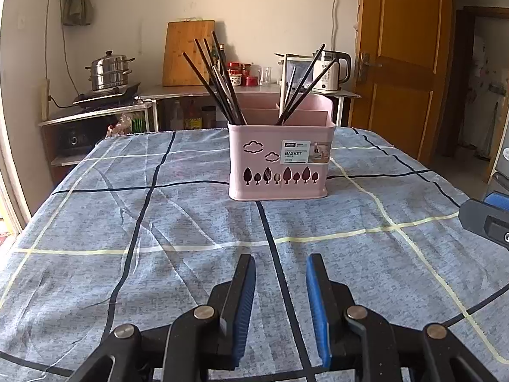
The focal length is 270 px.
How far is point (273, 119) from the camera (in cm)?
37.9
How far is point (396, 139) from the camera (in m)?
1.73
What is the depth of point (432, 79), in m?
1.55
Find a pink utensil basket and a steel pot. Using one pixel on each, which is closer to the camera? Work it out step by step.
Pink utensil basket: pixel (268, 168), depth ≈ 37.3 cm
Steel pot: pixel (109, 71), depth ≈ 112.1 cm
Depths: 37.3 < 112.1
Closer: pink utensil basket
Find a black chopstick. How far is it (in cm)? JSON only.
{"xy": [287, 114], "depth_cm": 34.8}
